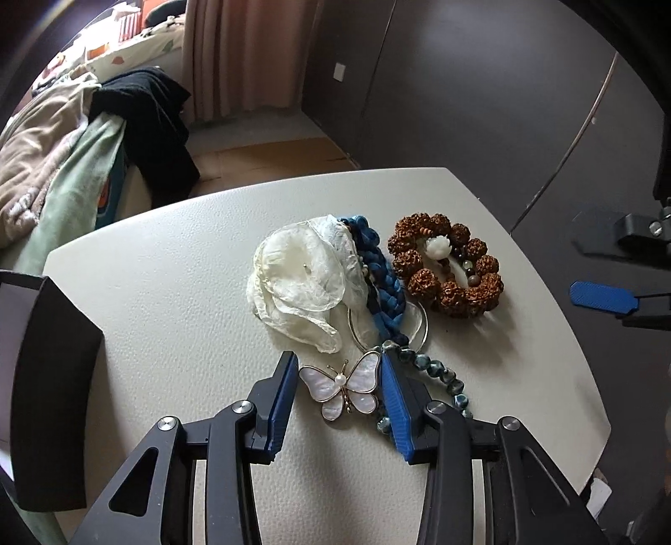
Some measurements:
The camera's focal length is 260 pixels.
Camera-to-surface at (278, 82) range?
104.1 cm.
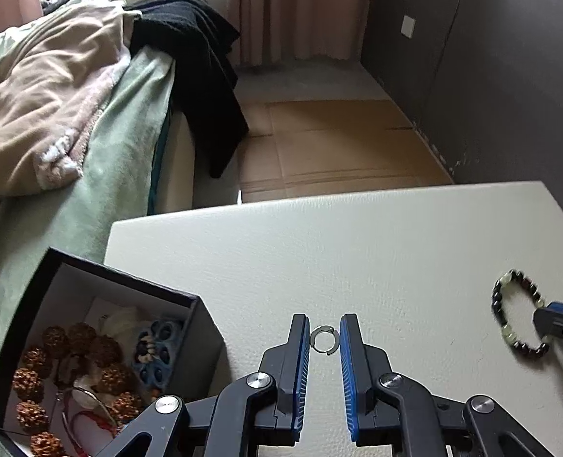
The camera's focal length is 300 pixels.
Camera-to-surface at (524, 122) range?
52.5 cm.
